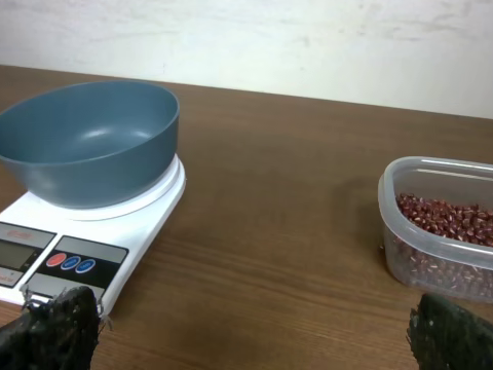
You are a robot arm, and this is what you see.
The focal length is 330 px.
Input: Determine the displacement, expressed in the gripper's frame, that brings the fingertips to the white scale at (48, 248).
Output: 18.5 cm left, 10.0 cm down, 16.8 cm forward
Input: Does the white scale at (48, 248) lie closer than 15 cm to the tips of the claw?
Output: No
